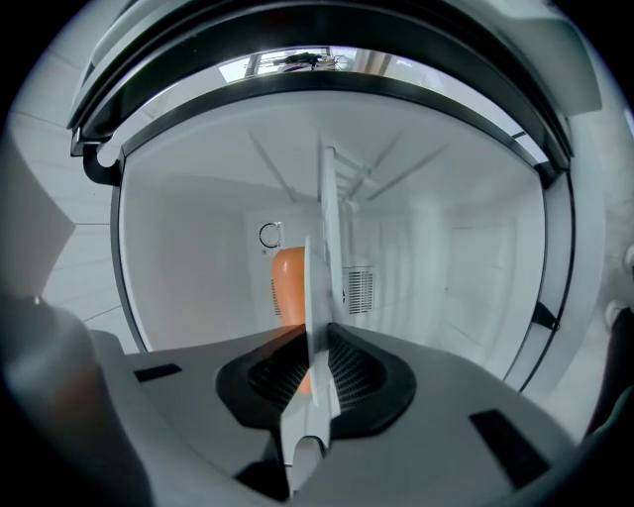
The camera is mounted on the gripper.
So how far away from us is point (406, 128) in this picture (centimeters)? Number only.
7.0
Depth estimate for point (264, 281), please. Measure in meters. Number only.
0.272
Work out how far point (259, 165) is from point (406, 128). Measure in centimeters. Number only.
11.4
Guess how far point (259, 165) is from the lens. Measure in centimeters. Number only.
11.1
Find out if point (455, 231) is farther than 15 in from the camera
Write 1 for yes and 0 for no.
0
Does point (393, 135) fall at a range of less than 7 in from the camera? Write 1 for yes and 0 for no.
1
